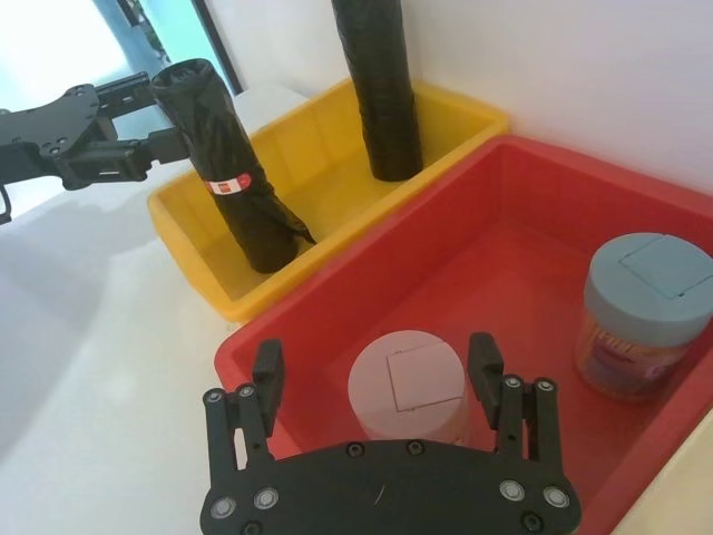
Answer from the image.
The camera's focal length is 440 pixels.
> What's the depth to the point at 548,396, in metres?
~0.143 metres.
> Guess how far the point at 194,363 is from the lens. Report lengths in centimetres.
~32.2 centimetres.
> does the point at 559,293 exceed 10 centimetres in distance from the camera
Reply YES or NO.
YES.
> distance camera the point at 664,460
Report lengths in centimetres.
~14.8 centimetres.
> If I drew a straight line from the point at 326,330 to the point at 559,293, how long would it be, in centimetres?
~15.1 centimetres.
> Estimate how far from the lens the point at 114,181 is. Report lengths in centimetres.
~25.1 centimetres.
